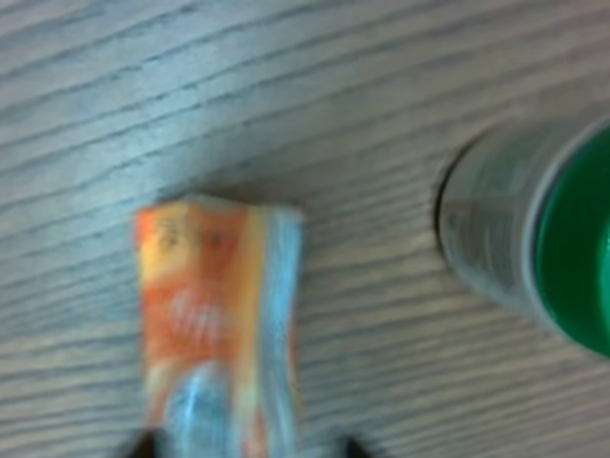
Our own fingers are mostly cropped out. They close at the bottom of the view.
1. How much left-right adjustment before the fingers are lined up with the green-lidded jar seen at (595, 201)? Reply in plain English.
I need to move sideways to line up with the green-lidded jar seen at (595, 201), and the move is 74 millimeters to the right.
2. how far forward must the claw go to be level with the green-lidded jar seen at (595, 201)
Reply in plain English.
Along the tool axis, the green-lidded jar seen at (595, 201) sits beyond the tool tip by 33 millimeters.
